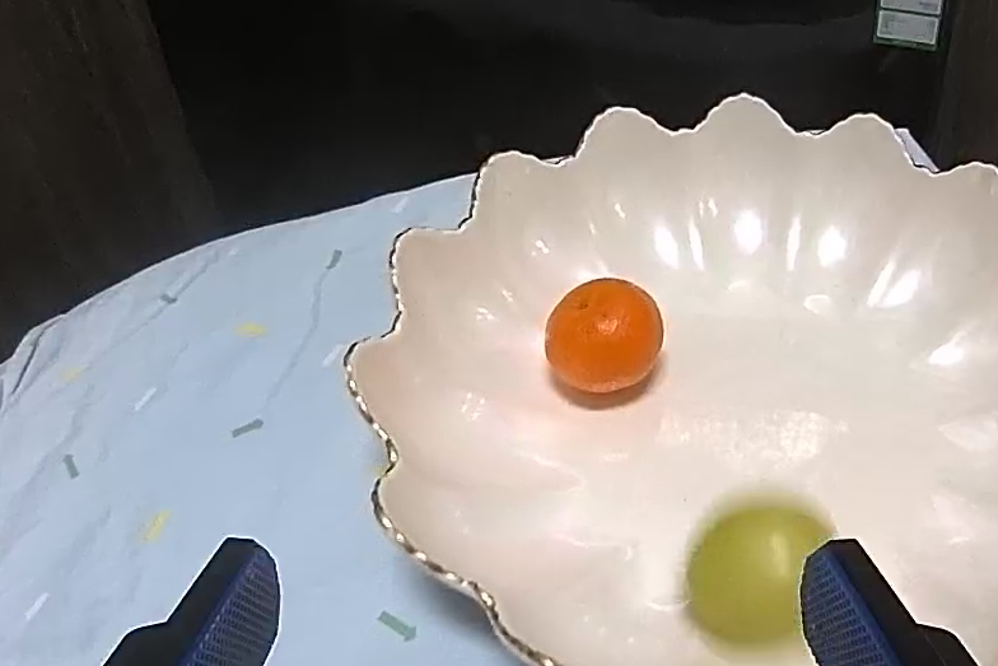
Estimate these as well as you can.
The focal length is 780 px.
In camera depth, does carrying the black built-in dishwasher to the green round fruit at <747, 577> take it farther from the lens or closer to the lens? Return JSON.
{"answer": "closer"}
Does the small mandarin have to move farther from or closer to the camera to get to the black built-in dishwasher? Return JSON.
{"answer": "farther"}
Given a 2.7 centimeters finger opening, is the small mandarin too wide? Return JSON.
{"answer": true}
hey, quick one: if someone slid the green round fruit at <747, 577> over to the white scalloped bowl at <881, 290>, would it be getting closer to the camera or farther from it? Return JSON.
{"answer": "farther"}
Which way must the green round fruit at <747, 577> move to be centred horizontally in the photo, right or left? Return JSON.
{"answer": "left"}
